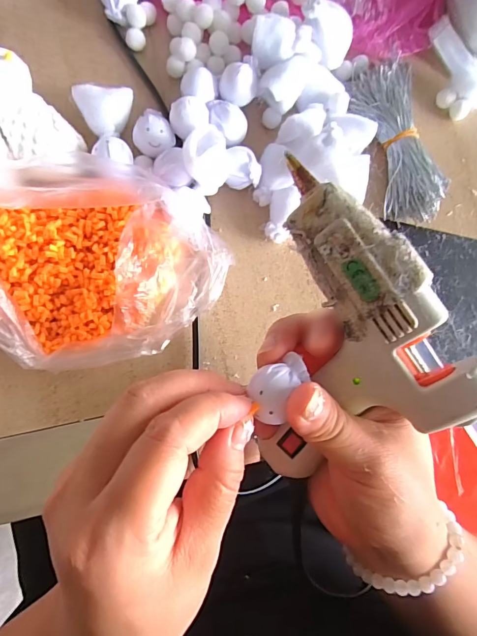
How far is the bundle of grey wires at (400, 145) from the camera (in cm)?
27.2
